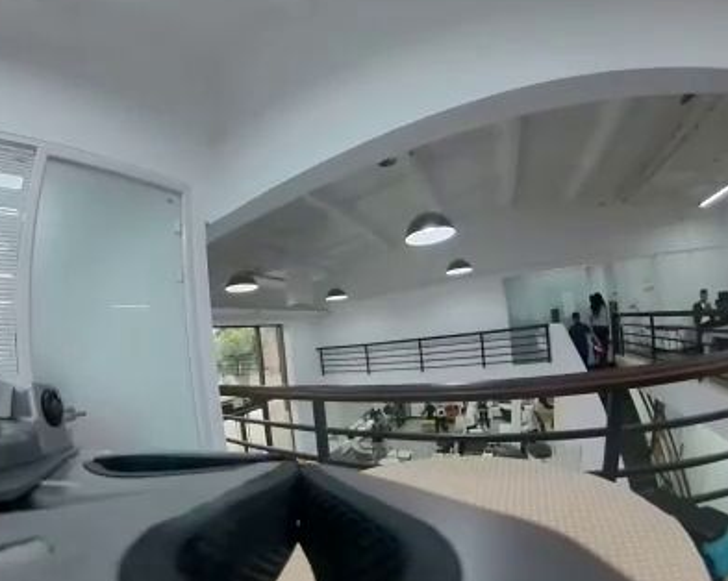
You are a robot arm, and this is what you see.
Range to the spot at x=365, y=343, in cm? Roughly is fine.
842 cm
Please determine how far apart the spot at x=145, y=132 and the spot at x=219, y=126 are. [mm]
743 mm
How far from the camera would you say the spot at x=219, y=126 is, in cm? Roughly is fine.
209 cm
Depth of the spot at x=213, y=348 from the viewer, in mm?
1730 mm
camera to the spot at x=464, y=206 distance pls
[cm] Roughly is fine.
647 cm
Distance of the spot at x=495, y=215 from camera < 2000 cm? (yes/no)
yes
